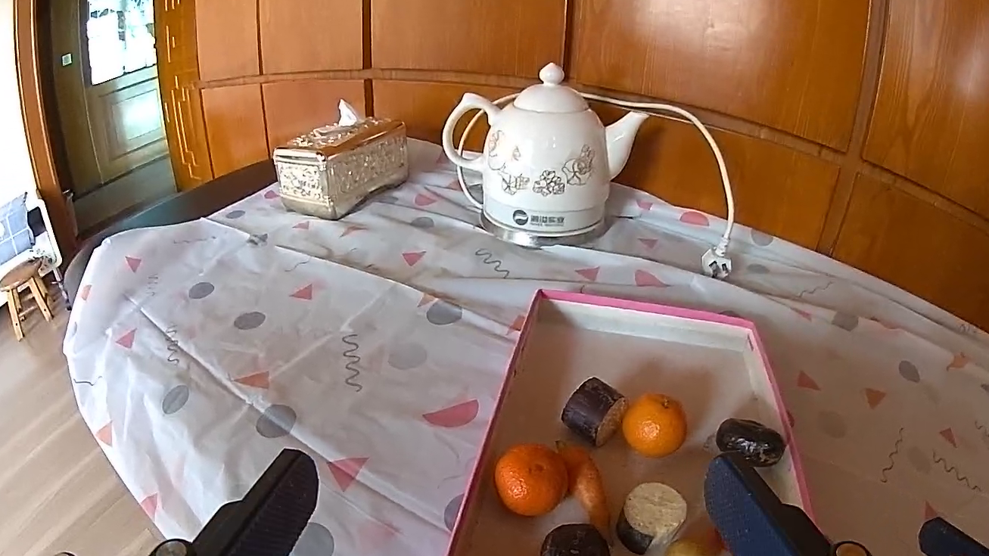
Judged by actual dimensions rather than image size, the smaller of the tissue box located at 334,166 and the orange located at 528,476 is the orange.
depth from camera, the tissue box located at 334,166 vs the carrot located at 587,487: farther
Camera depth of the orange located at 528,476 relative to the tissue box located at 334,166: closer.
